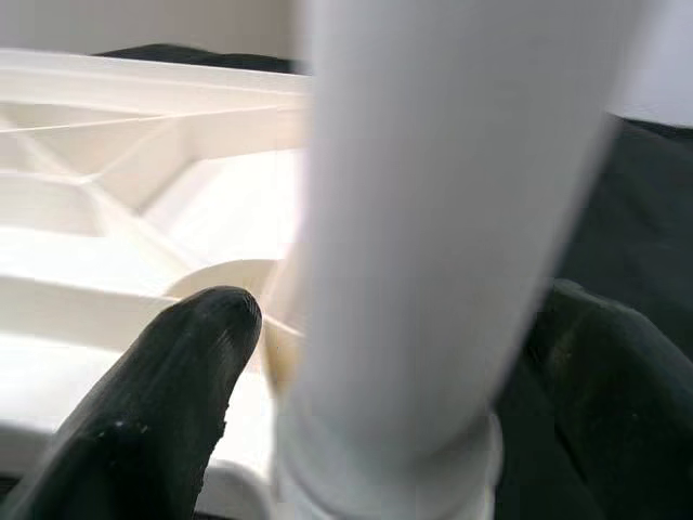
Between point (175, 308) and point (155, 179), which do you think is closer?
point (175, 308)

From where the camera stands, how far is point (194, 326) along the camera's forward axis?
7.4 centimetres

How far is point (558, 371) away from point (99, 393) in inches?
2.93

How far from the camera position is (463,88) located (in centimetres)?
3.7

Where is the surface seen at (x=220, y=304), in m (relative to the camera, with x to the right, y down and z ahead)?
(-0.025, 0.010, 0.088)

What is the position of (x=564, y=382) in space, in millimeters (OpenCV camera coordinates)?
(37, 22, 74)

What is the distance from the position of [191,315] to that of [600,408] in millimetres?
69

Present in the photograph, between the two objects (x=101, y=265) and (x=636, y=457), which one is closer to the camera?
(x=636, y=457)

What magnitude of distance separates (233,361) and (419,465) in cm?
3.9

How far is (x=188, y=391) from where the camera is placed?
2.56 inches

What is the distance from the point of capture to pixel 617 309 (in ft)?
0.242

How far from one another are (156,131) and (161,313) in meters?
0.199

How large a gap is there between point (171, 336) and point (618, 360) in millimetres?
70

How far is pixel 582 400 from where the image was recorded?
0.231 feet

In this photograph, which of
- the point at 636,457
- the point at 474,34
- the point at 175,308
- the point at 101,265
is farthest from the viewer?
the point at 101,265

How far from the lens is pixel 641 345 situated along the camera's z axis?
6.6 cm

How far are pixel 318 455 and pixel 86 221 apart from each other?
0.177 m

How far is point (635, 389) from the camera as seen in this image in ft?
0.210

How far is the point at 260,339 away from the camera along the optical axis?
0.345 ft

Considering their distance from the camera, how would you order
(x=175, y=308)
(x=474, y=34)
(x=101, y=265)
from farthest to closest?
(x=101, y=265)
(x=175, y=308)
(x=474, y=34)

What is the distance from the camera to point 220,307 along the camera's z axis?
8.6cm

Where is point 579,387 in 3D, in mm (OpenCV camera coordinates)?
(38, 22, 71)
